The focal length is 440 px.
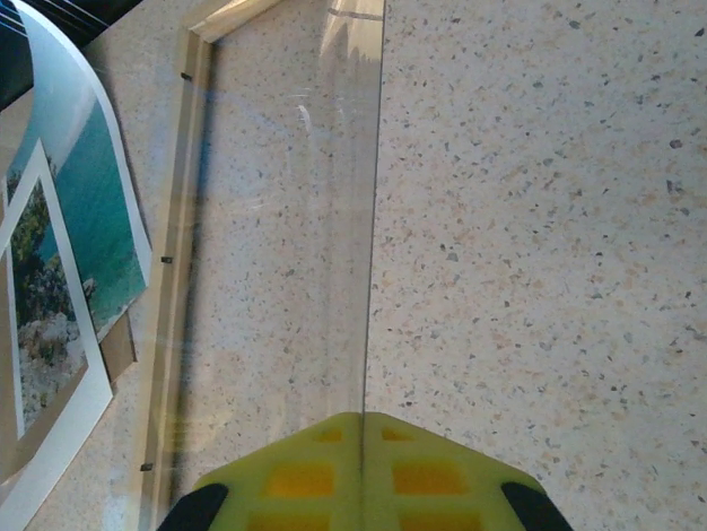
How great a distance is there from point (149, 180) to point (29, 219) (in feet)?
0.933

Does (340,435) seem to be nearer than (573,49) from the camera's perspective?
Yes

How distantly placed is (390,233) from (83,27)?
497 mm

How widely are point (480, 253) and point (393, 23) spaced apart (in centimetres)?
14.0

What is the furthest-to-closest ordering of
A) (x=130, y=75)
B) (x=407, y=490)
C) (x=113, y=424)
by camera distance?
(x=130, y=75), (x=113, y=424), (x=407, y=490)

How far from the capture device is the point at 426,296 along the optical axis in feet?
0.665

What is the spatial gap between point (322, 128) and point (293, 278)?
0.090 metres

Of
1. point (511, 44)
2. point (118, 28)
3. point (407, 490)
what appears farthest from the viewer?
point (118, 28)

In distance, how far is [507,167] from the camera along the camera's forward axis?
18.9 centimetres

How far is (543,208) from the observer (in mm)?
177

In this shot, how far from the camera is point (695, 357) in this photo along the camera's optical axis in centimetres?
14.0

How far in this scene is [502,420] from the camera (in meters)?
0.174

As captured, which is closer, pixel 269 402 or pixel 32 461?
pixel 269 402

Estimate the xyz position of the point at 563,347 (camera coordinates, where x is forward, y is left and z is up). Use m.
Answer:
(0.165, -0.079, -0.031)

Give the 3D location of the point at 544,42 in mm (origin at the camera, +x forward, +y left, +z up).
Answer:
(187, -81, 95)

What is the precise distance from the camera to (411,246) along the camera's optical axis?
0.694 ft

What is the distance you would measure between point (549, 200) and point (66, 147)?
21.21 inches

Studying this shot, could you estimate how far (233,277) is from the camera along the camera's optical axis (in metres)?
0.290

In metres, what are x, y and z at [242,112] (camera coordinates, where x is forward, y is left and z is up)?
(0.312, 0.078, 0.108)

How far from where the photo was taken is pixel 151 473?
279 mm

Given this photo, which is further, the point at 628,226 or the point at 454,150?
the point at 454,150

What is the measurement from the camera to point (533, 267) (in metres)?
0.176

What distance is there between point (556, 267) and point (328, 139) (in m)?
0.147
